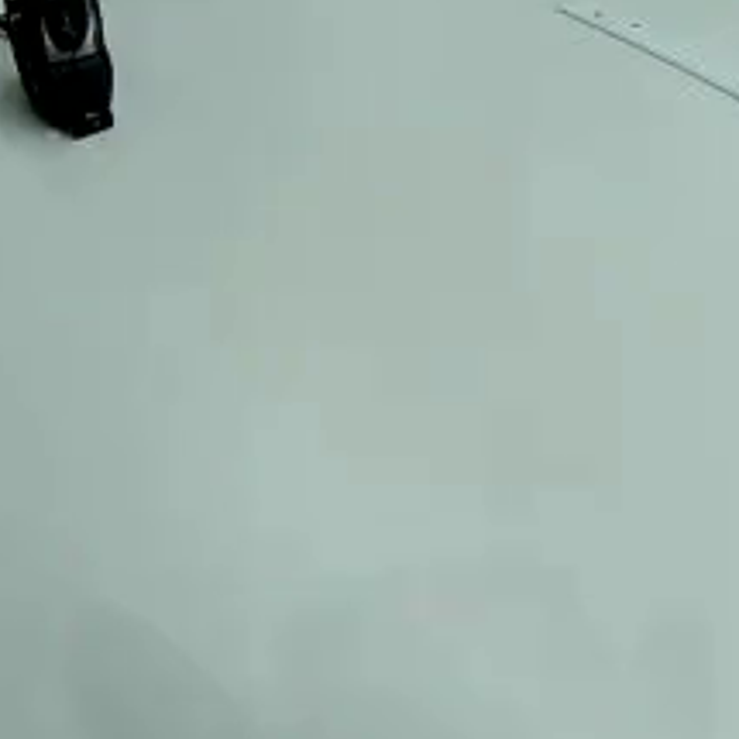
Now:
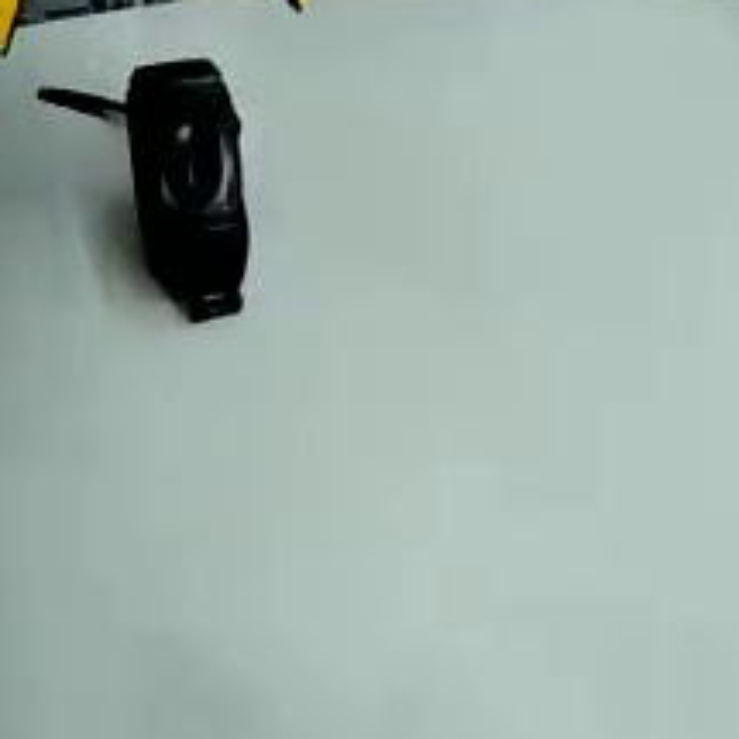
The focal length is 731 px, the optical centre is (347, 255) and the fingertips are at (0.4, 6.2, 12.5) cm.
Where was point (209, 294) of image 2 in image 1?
[88, 114]
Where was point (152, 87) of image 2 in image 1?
out of view
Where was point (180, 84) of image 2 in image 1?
out of view
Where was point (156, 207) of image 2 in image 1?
[38, 58]
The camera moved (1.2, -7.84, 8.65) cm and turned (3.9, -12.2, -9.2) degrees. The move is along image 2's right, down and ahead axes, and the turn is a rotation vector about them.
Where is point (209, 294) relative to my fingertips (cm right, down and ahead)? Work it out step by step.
In image 1: (88, 114)
Lens distortion: too large to triangulate
Depth by eye ≈ 30.3 cm
Right of the camera = (x − centre x) × depth / focal length = (209 − 347) × 30.3 / 731 = -5.7 cm
Down from the camera = (y − centre y) × depth / focal length = (294 − 255) × 30.3 / 731 = 1.6 cm
Offset = (right, down, depth) − fingertips = (-5.7, 1.6, 30.3) − (0.4, 6.2, 12.5) = (-6.1, -4.6, 17.8) cm
Would closing now pinch that exact spot? no
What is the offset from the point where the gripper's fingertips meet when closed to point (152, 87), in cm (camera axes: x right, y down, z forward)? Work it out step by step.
In image 1: out of view, so can't triangulate
Depth by eye ≈ 29.9 cm
Right of the camera ≈ -8.3 cm
Down from the camera ≈ -7.2 cm
Offset = (right, down, depth) − fingertips = (-8.3, -7.2, 29.9) − (0.4, 6.2, 12.5) = (-8.7, -13.4, 17.4) cm
Would closing now pinch that exact spot? no
